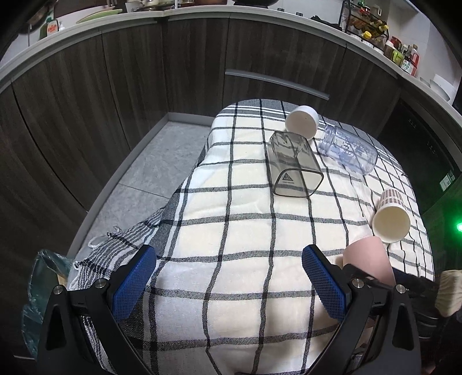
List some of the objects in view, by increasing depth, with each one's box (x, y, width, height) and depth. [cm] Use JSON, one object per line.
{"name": "checkered tablecloth", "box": [70, 100, 363, 275], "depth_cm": 16.9}
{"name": "clear plastic cup", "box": [319, 124, 59, 51], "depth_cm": 26.9}
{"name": "gray transparent cup", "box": [267, 131, 57, 67], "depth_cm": 28.5}
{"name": "white cup", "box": [285, 106, 34, 34], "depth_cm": 30.9}

